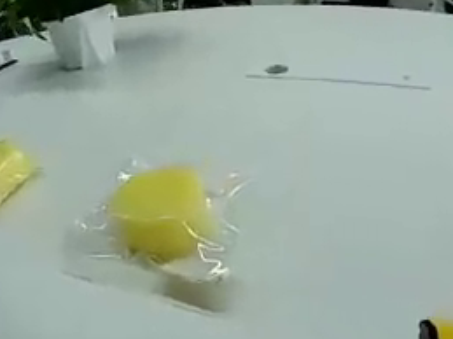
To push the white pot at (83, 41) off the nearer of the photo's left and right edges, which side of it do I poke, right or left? right
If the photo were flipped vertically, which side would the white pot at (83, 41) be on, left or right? left
